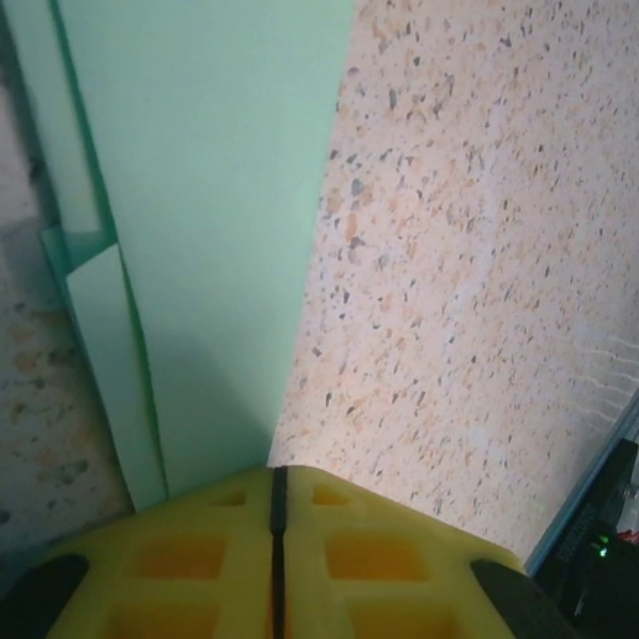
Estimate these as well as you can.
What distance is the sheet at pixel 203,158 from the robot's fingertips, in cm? 5.7
